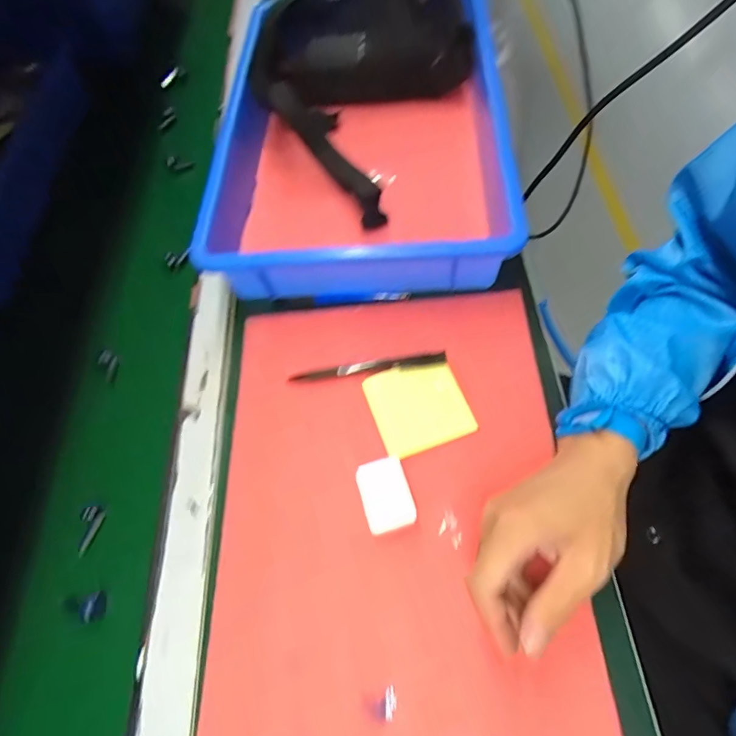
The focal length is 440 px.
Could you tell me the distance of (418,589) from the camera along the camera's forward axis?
33.0cm

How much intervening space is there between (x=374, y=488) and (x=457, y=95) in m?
0.481

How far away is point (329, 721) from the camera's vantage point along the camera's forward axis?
28.9 centimetres

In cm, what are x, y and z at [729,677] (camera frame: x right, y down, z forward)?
(26.8, 23.0, 32.8)

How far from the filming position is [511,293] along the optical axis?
0.414m

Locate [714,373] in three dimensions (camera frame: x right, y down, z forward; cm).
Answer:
(26.1, 0.4, 33.2)

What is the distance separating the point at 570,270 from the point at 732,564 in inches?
24.10

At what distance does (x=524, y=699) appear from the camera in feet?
0.917

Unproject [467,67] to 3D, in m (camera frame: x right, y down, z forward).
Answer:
(0.125, -0.379, 0.558)

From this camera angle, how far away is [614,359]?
311mm

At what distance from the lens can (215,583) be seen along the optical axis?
33.8 cm

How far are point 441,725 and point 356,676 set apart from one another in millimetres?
61

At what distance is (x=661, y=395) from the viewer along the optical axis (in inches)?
11.73

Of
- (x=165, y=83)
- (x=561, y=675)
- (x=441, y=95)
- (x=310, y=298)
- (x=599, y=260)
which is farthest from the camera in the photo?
(x=599, y=260)

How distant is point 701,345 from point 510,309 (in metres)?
0.146

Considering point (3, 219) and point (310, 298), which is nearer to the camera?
point (310, 298)

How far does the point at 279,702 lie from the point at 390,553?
0.122m

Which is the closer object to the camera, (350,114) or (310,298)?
(310,298)

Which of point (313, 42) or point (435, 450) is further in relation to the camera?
point (313, 42)

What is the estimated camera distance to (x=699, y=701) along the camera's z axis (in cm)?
35.7

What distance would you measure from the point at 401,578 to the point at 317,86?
1.833ft

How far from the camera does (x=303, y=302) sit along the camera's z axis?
437 mm

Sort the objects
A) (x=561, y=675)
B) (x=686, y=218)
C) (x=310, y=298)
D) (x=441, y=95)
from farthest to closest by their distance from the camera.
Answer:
(x=441, y=95), (x=310, y=298), (x=686, y=218), (x=561, y=675)
